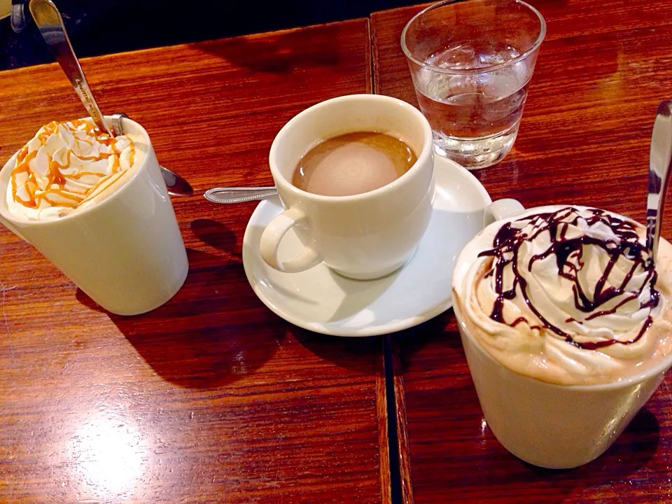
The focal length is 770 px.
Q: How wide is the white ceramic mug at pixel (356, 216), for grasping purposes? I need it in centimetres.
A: 8.7 centimetres
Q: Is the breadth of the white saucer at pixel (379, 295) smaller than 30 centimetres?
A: yes
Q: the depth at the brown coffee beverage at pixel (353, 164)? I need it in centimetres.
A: 44.0 centimetres
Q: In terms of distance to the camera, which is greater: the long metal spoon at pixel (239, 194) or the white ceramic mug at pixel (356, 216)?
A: the long metal spoon
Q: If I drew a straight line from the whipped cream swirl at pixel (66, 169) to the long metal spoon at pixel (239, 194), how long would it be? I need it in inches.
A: 4.2 inches
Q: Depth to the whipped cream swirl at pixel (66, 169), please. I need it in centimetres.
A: 41.0 centimetres
